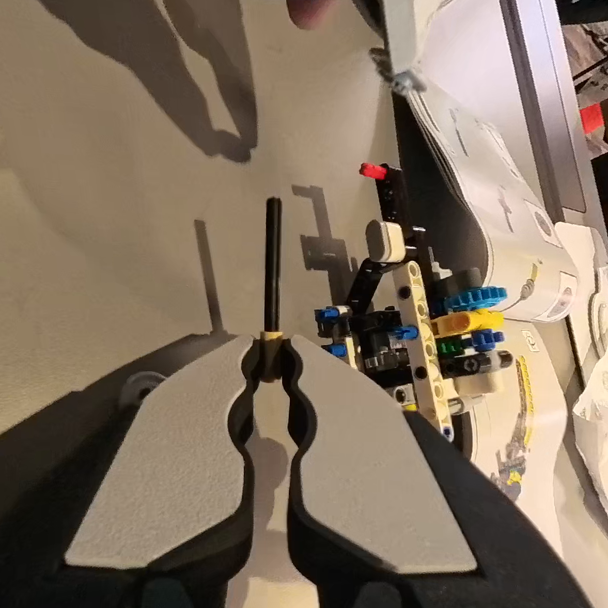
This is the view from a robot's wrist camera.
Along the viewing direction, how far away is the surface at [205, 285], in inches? It's roughly 5.9 in from the lens.
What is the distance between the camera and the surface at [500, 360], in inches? I'd estimate 6.6 in.
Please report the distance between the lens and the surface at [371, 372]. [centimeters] Estimated at 18.1 cm.
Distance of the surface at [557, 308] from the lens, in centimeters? That's 28.6 cm.
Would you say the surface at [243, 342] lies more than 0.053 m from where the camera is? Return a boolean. true
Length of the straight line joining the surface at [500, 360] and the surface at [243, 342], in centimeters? Just about 10.7 cm.
